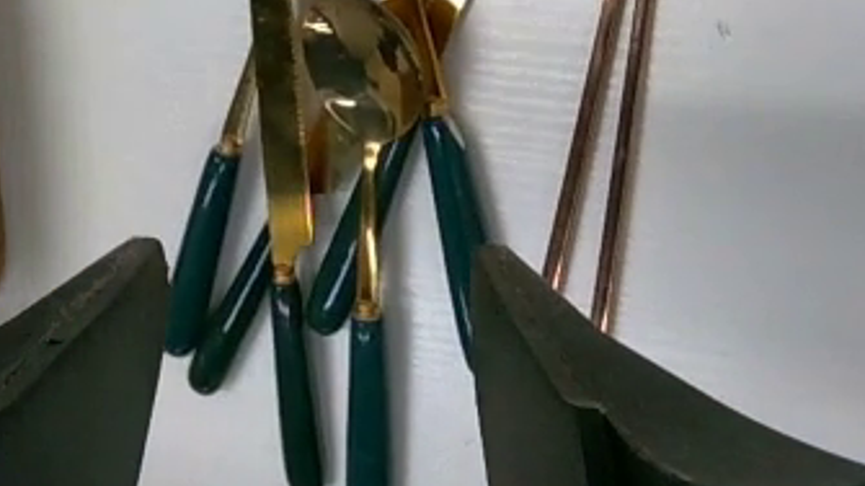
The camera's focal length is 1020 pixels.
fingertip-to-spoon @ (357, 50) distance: 13cm
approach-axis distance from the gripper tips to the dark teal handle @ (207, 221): 11cm
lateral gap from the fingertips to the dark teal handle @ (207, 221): Left by 4cm
